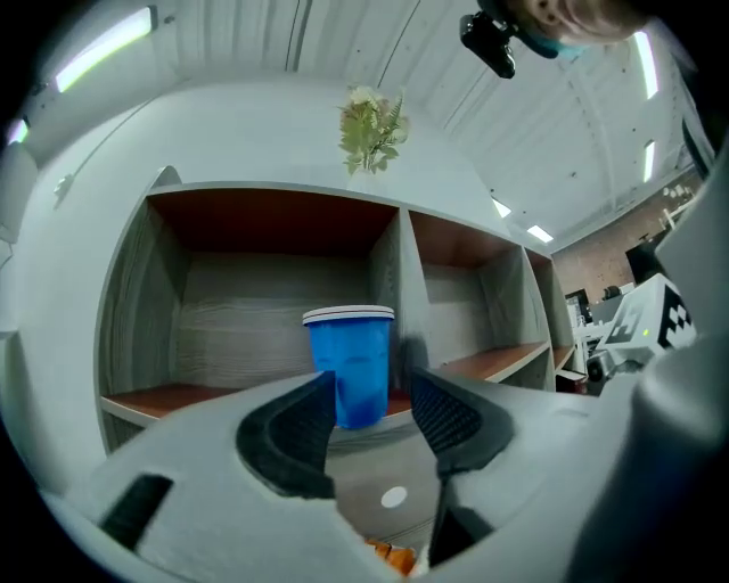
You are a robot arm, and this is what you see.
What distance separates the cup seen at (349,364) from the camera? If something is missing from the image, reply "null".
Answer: Around 10.9 cm.
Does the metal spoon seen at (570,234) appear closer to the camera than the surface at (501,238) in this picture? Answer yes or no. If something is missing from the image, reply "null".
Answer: null
